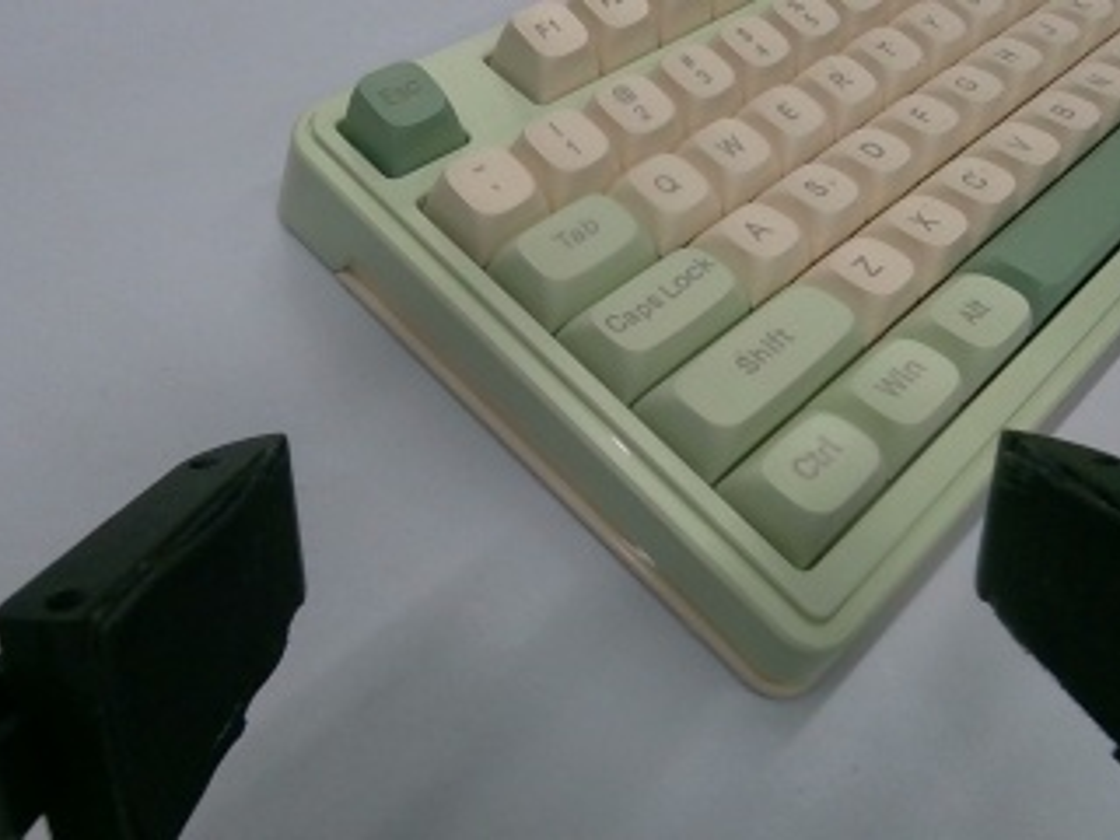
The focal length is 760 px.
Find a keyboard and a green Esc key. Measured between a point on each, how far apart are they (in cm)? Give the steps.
Keyboard: at (764, 236), depth: about 14.1 cm
Green Esc key: at (404, 131), depth: about 14.3 cm
Gap across the image: about 7.0 cm
Depth gap = 14.3 - 14.1 = 0.2 cm
Distance = sqrt(gap across the image^2 + depth gap^2) = sqrt(7.0^2 + 0.2^2) = 7.0 cm
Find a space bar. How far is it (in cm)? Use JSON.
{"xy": [1051, 246], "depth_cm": 14.7}
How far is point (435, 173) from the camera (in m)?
0.15
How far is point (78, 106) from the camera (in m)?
0.20
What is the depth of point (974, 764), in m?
0.12
